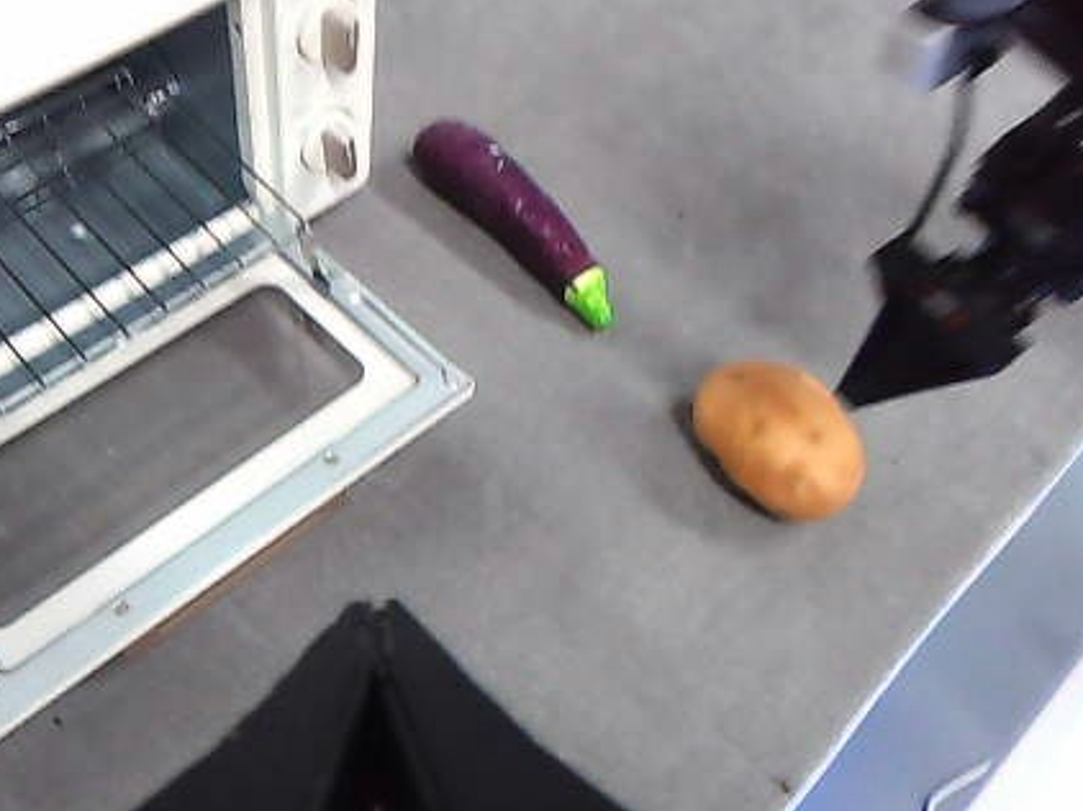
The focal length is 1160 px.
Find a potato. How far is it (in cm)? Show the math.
Pixel: (784, 440)
Opposite edges: (715, 370), (848, 503)
Size in pixels = √((848 − 715)² + (503 − 370)²) = 188 px
True size ≈ 9.1 cm
Distance = focal length × true size ÷ size in pixels = 1160 × 9.1 ÷ 188 = 56.1 cm
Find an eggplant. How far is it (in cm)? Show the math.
Pixel: (460, 160)
Opposite edges: (502, 243), (546, 192)
Size in pixels = √((546 − 502)² + (243 − 192)²) = 67 px
True size ≈ 3.8 cm
Distance = focal length × true size ÷ size in pixels = 1160 × 3.8 ÷ 67 = 65.8 cm
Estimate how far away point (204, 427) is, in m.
0.622
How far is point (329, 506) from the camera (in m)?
0.599
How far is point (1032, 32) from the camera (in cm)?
39.5
